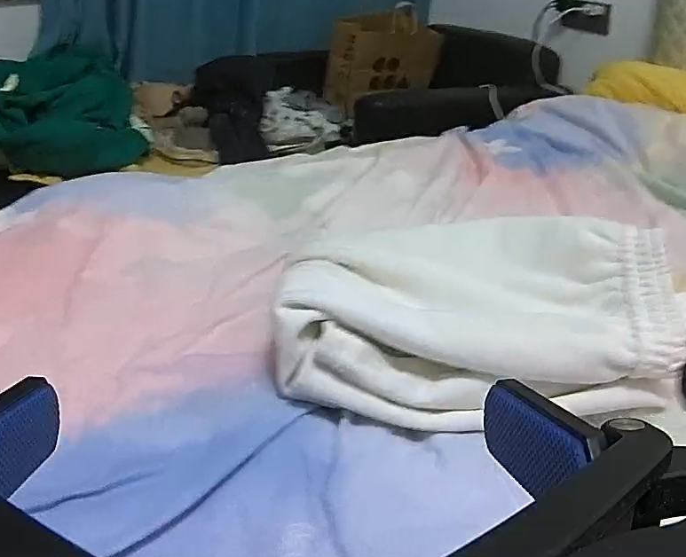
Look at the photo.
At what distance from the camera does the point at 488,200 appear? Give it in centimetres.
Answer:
approximately 92.0 cm
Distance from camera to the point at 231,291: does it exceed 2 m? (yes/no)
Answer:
no
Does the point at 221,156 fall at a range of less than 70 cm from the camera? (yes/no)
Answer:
no
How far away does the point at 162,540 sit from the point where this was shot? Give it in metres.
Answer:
approximately 0.378 m
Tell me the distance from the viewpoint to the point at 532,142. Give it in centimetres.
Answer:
approximately 115.7 cm
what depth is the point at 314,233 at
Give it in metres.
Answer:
approximately 0.806 m
